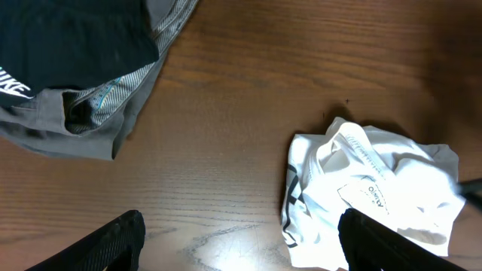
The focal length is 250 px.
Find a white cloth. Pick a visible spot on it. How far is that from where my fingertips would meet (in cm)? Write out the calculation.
Where the fingertips would meet: at (240, 222), depth ≈ 9.5 cm
White cloth: at (360, 184), depth ≈ 28.5 cm
Forward = object depth − fingertip depth = 28.5 − 9.5 = 19.0 cm
Right of the fingertips ≈ 13.8 cm
Down from the fingertips ≈ 2.3 cm
Straight-line distance = √(forward² + right² + down²) = √(19.0² + 13.8² + 2.3²) = 23.6 cm
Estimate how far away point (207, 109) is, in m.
0.314
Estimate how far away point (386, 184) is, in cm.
29.6
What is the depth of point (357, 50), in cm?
32.9
